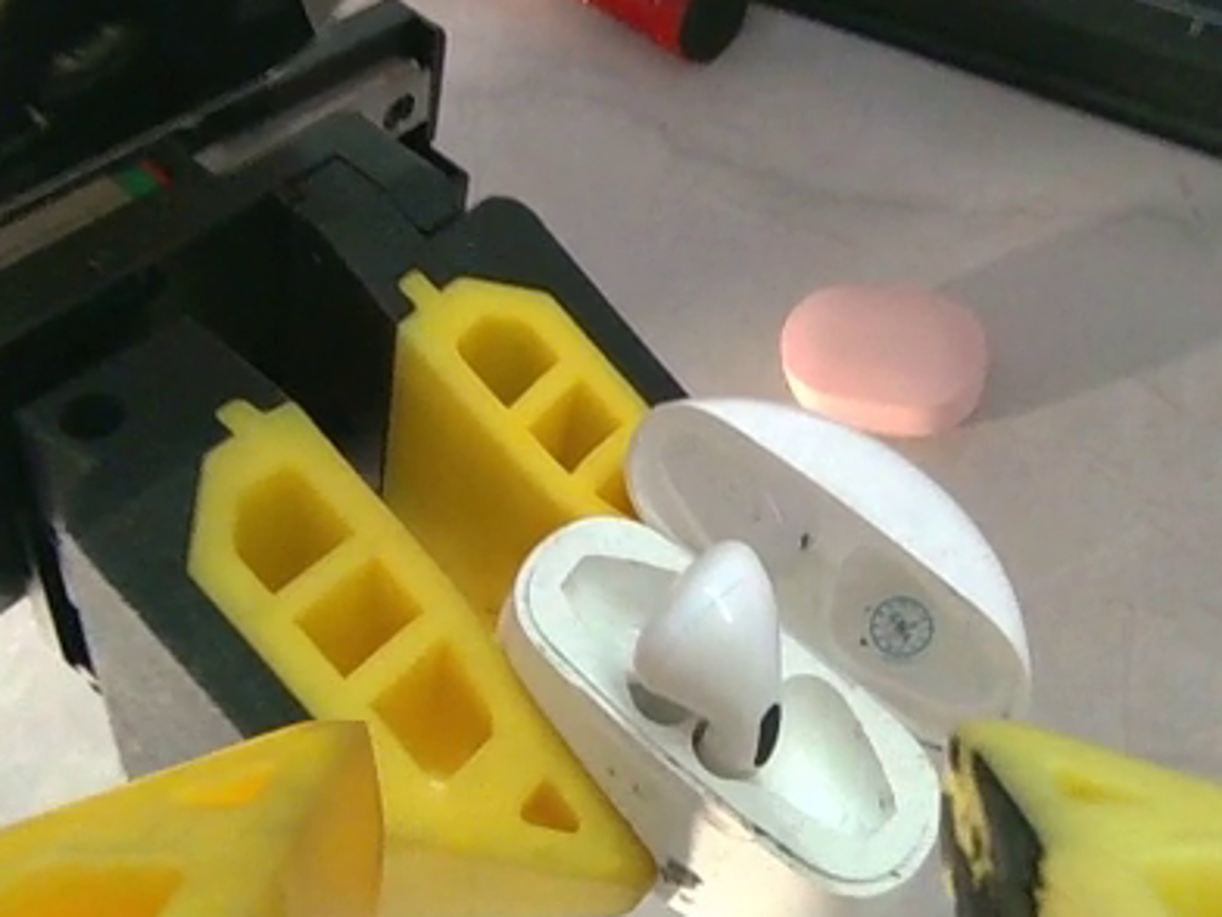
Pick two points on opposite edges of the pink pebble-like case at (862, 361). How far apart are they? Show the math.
True span ≈ 5.9 cm
Edges: (780, 361), (989, 361)
Span in pixels = 989 − 780 = 209 px
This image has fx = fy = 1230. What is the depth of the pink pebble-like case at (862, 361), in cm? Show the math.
Depth = focal length × true span ÷ span in pixels = 1230 × 5.9 ÷ 209 = 34.7 cm
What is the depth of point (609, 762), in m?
0.121
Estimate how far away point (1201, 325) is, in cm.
36.3
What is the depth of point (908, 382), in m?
0.348
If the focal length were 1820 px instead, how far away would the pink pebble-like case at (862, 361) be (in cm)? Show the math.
Depth = focal length × true span ÷ span in pixels = 1820 × 5.9 ÷ 209 = 51.4 cm
